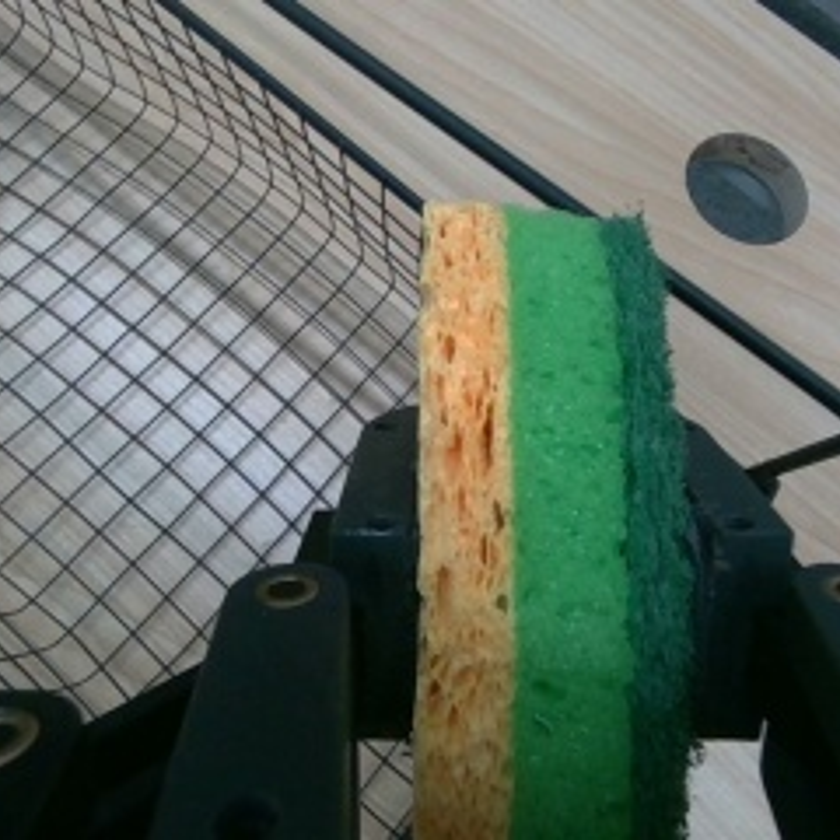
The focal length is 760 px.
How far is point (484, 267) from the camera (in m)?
0.084
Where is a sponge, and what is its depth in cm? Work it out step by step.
Pixel: (554, 568)
Edges: (421, 521), (684, 521)
Span in the image = 684 - 421 = 263 px
Real span ≈ 2.5 cm
Distance = focal length * real span / span in the image = 760 * 2.5 / 263 = 7.2 cm
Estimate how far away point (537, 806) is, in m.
0.066
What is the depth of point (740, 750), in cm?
22.5
